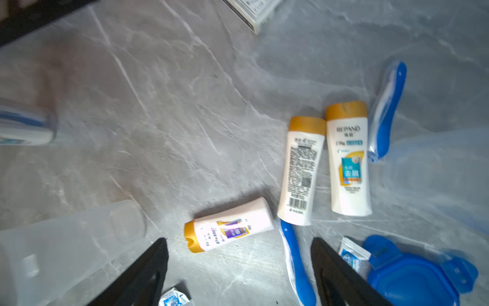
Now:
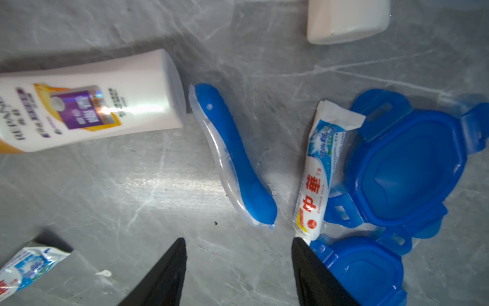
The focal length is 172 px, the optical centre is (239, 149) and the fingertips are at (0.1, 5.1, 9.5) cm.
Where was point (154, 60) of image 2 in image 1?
[260, 203]
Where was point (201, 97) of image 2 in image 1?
[280, 226]
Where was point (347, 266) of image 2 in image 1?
out of view
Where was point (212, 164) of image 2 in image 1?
[278, 262]
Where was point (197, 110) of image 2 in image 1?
[280, 230]
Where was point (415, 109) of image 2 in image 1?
[406, 254]
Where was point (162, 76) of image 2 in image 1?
[266, 211]
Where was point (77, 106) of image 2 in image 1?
[233, 228]
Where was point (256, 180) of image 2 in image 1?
[305, 276]
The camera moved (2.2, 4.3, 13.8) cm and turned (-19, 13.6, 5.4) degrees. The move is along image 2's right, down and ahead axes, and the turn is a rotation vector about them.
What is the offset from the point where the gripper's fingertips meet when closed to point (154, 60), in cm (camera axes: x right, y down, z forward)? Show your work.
Same point in image 1: (260, 203)
Lens distortion: small, but non-square pixels can throw off triangulation
Estimated depth ≈ 8.5 cm
Right of the camera ≈ -4.2 cm
Down from the camera ≈ -4.1 cm
From the fingertips = (right, down, depth) - fingertips = (-4.2, -4.1, 8.5) - (0.1, 5.1, 9.5) = (-4.3, -9.2, -1.0) cm
Would the fingertips close on that exact spot? no
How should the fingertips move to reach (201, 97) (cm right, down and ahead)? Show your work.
Same point in image 1: (280, 226)
Lens distortion: small, but non-square pixels can throw off triangulation
Estimated depth ≈ 10.0 cm
Right of the camera ≈ -2.2 cm
Down from the camera ≈ -2.8 cm
From the fingertips = (right, down, depth) - fingertips = (-2.2, -2.8, 10.0) - (0.1, 5.1, 9.5) = (-2.3, -7.9, 0.5) cm
Would the fingertips close on that exact spot? no
